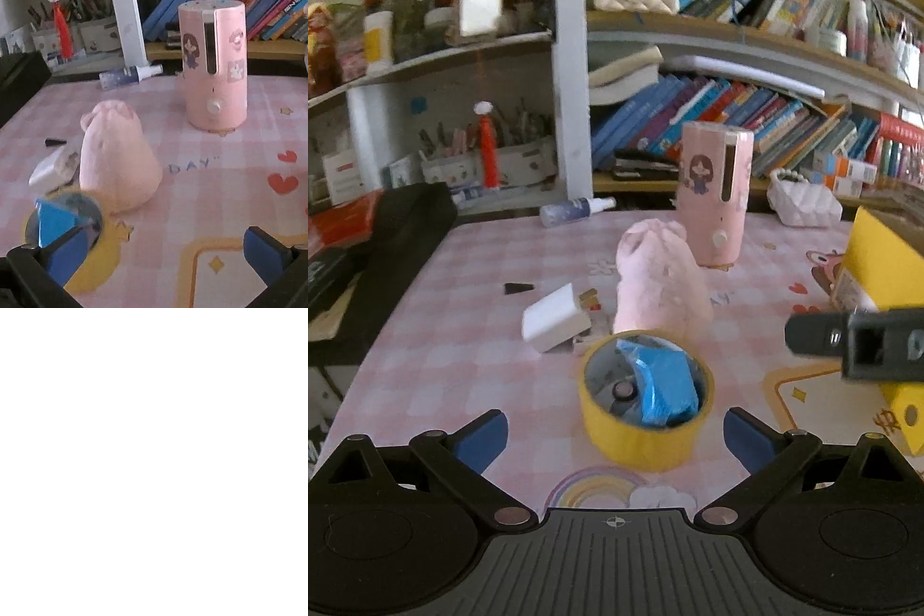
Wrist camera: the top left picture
the tape roll at 69,218 vs the plush at 120,157 closest: tape roll
true width of the plush at 120,157 (mm): 73
the plush at 120,157 estimated length (mm): 103
real distance the tape roll at 69,218 to the plush at 120,157 (mm): 76
